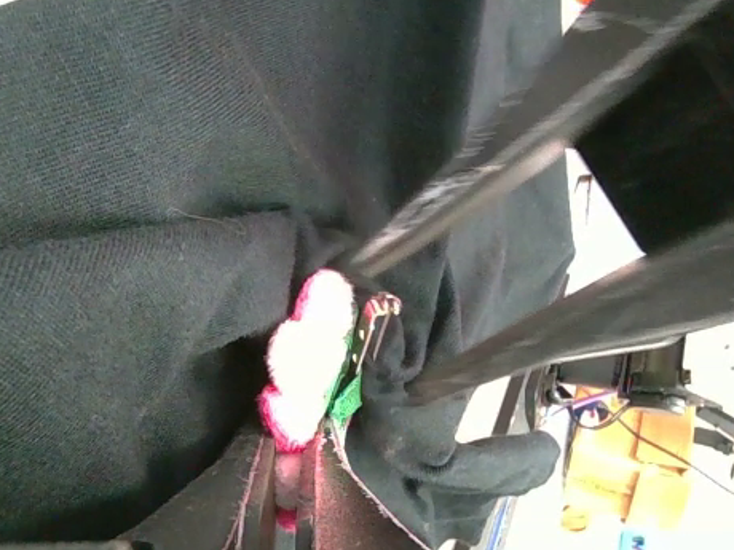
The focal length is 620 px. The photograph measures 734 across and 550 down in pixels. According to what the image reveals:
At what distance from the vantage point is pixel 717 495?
1100 mm

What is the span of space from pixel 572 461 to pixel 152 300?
1.18m

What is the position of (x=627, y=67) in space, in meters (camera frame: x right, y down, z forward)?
(0.047, -0.038, 0.120)

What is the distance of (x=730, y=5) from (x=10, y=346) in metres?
0.14

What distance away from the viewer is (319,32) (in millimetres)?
149

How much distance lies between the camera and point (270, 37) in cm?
12.9

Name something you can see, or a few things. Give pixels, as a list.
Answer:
- thin silver pin [382,310]

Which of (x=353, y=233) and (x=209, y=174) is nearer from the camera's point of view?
(x=209, y=174)

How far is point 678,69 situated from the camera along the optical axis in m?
0.14

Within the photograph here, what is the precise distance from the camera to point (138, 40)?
0.09 metres

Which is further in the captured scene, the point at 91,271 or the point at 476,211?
the point at 476,211

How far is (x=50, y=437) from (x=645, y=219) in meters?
0.15

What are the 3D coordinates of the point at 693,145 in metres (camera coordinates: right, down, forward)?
(0.074, -0.029, 0.149)

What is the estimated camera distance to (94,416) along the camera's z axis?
0.09m

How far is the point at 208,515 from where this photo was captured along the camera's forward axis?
3.19 inches

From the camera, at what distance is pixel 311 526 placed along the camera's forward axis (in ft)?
0.26

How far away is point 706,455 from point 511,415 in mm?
813

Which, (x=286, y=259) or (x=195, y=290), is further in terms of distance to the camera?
(x=286, y=259)
